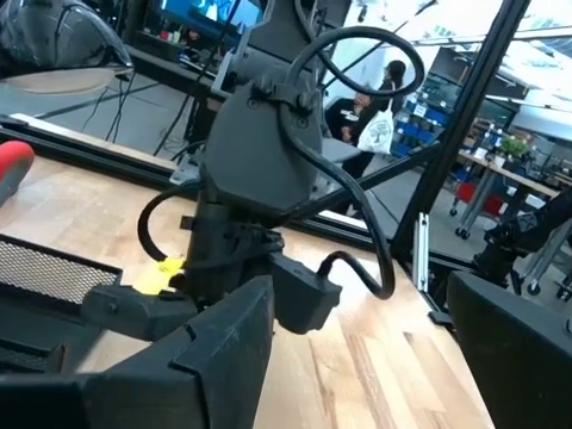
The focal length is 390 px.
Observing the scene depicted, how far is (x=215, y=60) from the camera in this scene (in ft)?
4.246

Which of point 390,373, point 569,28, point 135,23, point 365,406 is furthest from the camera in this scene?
point 569,28

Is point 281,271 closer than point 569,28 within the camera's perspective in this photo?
Yes

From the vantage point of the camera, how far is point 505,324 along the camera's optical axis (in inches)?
2.86

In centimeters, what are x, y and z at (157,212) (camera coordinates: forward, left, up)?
(56.7, 18.0, 0.2)

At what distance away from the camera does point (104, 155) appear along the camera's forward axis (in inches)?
25.87

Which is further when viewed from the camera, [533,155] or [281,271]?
[533,155]

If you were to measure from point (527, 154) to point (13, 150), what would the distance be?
15.771ft

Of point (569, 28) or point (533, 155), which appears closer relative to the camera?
point (569, 28)

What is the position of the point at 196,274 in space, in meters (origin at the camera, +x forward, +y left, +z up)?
(0.265, 0.059, -0.040)

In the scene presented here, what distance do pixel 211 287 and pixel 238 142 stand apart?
0.359ft

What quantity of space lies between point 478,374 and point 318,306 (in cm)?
16.8

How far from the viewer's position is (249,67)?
27.4cm

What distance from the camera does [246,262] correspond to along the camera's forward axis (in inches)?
10.69

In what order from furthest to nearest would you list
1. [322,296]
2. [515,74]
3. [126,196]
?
[515,74], [126,196], [322,296]

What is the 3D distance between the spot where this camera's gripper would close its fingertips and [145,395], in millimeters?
72

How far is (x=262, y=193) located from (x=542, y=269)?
14.160 ft

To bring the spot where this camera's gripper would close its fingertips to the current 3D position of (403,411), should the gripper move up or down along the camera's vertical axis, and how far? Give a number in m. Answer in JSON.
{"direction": "down", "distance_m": 0.166}

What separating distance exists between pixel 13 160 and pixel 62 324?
0.560 ft

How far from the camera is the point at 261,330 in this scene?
9.1cm

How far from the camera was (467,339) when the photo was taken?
0.292 feet

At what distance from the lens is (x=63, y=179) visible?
1.846 ft

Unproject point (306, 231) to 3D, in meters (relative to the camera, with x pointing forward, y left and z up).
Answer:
(0.691, -0.039, -0.031)

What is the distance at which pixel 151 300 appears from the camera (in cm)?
21.6

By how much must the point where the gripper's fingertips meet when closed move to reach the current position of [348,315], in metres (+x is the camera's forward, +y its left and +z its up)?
(0.375, -0.059, -0.108)

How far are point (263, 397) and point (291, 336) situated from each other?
9.2 cm

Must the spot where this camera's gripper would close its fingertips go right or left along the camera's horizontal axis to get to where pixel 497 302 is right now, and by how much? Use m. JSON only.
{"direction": "right", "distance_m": 0.024}
